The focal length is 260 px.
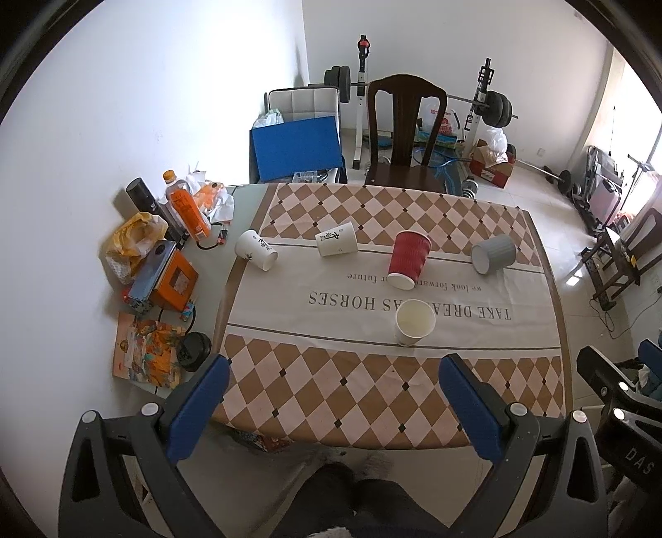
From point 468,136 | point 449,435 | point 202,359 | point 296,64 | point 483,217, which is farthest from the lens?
point 468,136

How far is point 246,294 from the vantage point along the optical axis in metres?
0.573

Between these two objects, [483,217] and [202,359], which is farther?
[483,217]

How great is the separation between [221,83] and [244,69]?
23.3 centimetres

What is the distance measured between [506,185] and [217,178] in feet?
7.724

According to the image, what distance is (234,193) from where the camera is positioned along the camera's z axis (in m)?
0.768

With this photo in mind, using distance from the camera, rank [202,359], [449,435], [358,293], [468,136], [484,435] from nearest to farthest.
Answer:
1. [484,435]
2. [449,435]
3. [202,359]
4. [358,293]
5. [468,136]

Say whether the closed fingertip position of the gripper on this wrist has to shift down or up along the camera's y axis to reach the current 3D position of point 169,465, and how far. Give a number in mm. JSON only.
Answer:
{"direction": "down", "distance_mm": 16}

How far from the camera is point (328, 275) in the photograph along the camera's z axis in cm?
58.9

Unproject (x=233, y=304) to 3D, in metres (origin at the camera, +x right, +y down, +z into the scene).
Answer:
(-0.231, 0.056, 0.561)

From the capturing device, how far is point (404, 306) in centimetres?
45.0

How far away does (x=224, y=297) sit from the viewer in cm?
56.8

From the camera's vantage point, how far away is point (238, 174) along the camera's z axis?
1.060 m

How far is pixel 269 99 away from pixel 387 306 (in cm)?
132.4

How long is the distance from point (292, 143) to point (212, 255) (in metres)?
0.815

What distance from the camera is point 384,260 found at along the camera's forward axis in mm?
603

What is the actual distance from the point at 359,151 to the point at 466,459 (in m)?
2.302

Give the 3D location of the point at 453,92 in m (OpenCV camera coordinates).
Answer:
(1.071, -1.662, 1.601)

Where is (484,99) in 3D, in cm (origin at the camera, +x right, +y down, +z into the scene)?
(123.0, -145.9, 138.8)

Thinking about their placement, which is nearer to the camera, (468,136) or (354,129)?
(468,136)

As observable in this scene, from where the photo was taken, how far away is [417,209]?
0.689m

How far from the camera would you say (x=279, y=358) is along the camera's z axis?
49.4 centimetres

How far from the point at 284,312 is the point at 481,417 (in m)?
0.503

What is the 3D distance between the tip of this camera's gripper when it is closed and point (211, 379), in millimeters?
64

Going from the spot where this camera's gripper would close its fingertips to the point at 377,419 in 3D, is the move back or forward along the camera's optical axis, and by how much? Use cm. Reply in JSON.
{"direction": "forward", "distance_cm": 29.2}

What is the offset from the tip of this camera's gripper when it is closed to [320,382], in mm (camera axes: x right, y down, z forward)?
(-22, 163, 336)

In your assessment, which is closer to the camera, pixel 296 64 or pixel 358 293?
pixel 358 293
